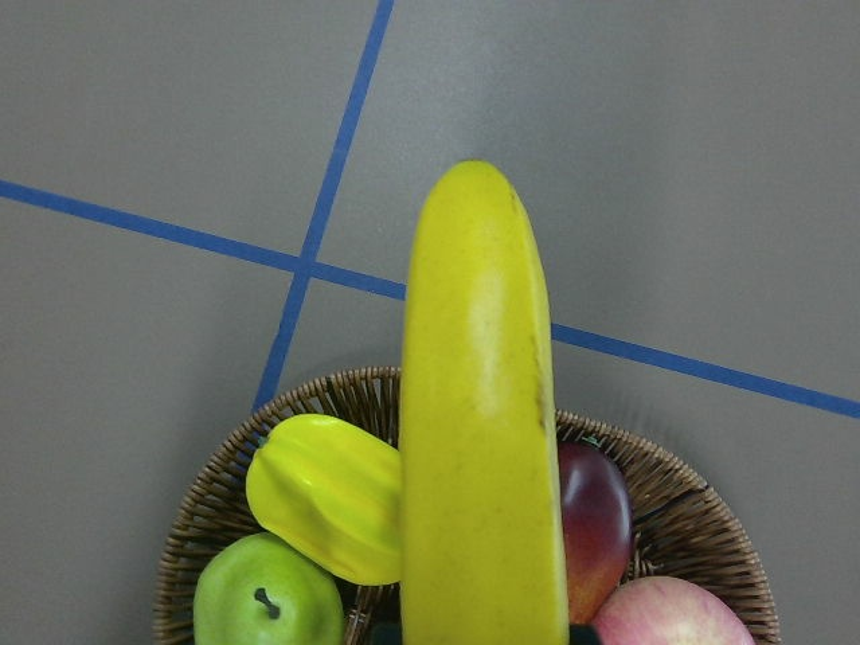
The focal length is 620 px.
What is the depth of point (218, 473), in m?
0.31
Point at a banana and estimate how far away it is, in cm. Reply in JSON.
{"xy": [481, 581], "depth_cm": 11.7}
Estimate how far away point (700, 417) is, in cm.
38.9
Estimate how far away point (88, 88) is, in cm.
41.8
